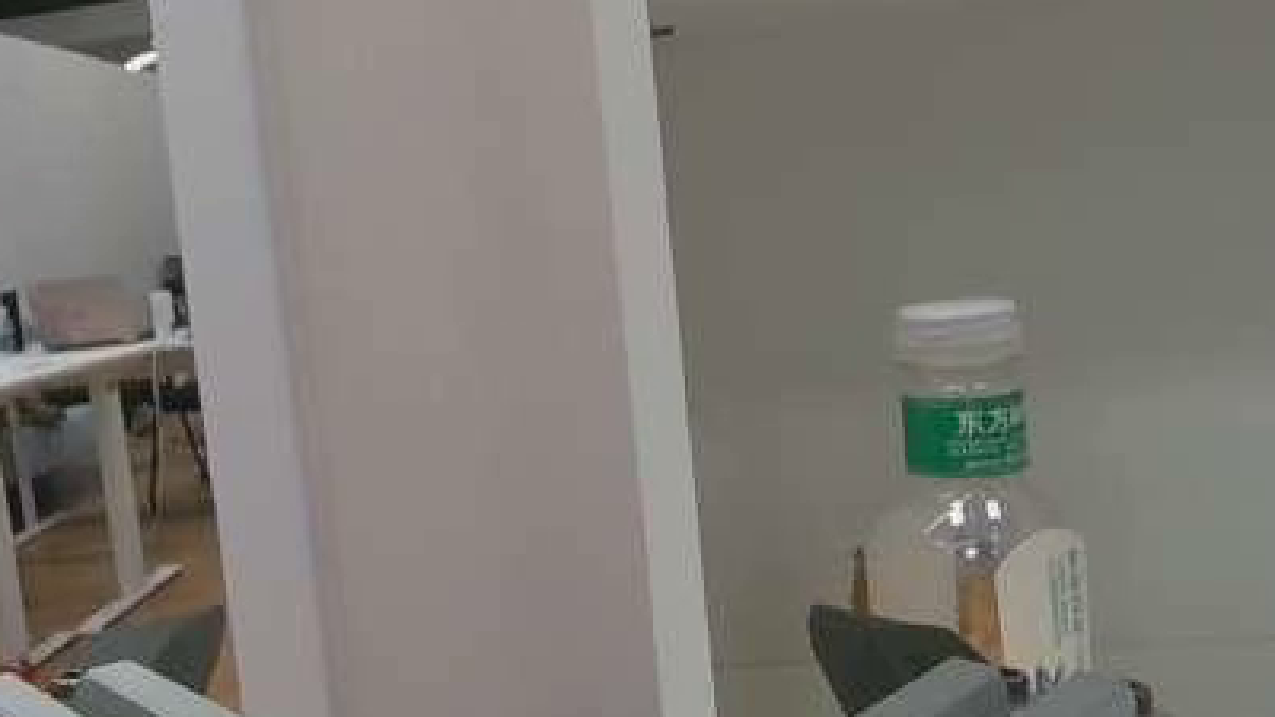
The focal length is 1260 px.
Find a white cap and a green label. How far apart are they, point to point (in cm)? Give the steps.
White cap: at (948, 333), depth ≈ 41.8 cm
Green label: at (954, 438), depth ≈ 41.9 cm
Gap in the image plane ≈ 3.5 cm
Depth gap = 41.9 - 41.8 = 0.1 cm
Distance = sqrt(gap in the image plane^2 + depth gap^2) = sqrt(3.5^2 + 0.1^2) = 3.5 cm
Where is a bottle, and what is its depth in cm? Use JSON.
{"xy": [970, 556], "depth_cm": 41.3}
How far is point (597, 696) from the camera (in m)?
0.690
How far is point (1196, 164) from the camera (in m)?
0.597
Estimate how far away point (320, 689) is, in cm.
70.8
